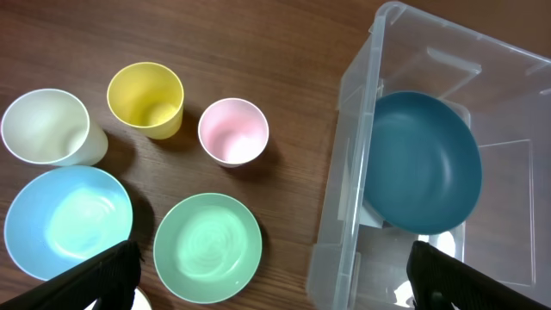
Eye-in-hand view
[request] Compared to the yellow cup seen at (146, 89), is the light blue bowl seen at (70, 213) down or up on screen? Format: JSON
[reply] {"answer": "down"}
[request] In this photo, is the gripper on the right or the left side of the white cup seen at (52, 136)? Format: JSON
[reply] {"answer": "right"}
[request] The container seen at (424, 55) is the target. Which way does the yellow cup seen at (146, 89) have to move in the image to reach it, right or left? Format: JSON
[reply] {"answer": "right"}
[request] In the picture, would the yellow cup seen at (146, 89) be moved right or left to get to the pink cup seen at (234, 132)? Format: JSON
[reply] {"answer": "right"}
